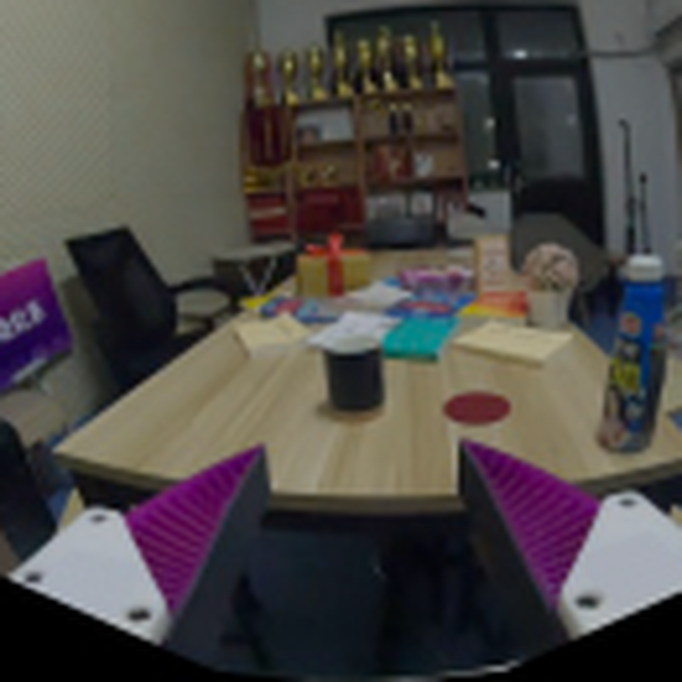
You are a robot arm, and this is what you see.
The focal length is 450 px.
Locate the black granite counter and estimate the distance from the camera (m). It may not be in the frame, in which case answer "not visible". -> not visible
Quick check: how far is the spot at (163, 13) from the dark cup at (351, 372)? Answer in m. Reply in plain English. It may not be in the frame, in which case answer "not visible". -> Somewhere around 2.84 m.
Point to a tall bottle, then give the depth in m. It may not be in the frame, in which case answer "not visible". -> (627, 377), 0.41 m
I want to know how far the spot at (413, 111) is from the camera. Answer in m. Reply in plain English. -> Estimated at 3.26 m.
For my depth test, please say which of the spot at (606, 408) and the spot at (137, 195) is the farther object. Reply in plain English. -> The spot at (137, 195) is further away.
